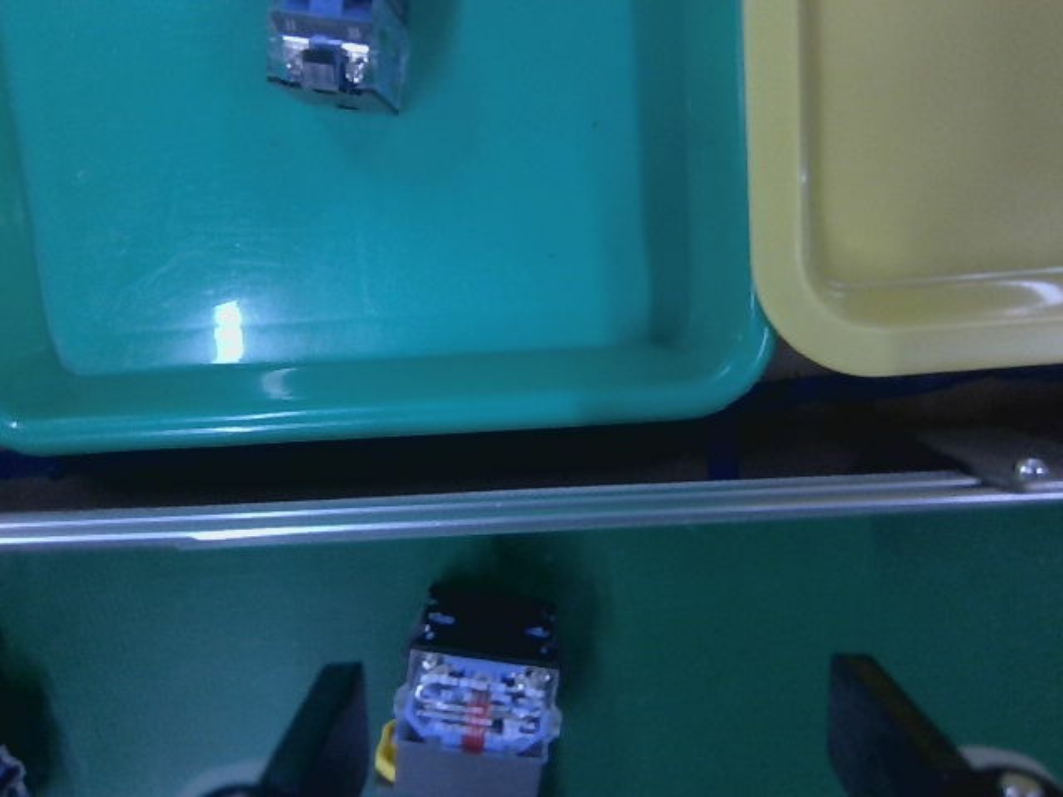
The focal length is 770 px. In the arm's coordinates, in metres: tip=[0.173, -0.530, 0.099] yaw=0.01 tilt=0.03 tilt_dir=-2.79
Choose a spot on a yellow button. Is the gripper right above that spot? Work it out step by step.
Yellow button: pixel (386, 754)
Where the gripper would land: (586, 616)
Error right in the picture ≈ -0.050 m
Error up in the picture ≈ -0.033 m
Picture right, in the arm's axes = (cos(yaw), sin(yaw)) = (cos(0.01), sin(0.01)) = (1.000, 0.010)
Picture up, in the arm's axes = (-sin(yaw), cos(yaw)) = (-0.010, 1.000)
Move = error right × picture right + error up × picture up = -0.050 × (1.000, 0.010) + (-0.033) × (-0.010, 1.000) = (-0.050, -0.034) m
Goal = tip + move = (0.173, -0.530) + (-0.050, -0.034) = (0.123, -0.564) m
Distance to move = √((-0.050)² + (-0.034)²) = 0.060 m
Lined up (within 0.02 m)? 0.060 ≥ 0.02, so no
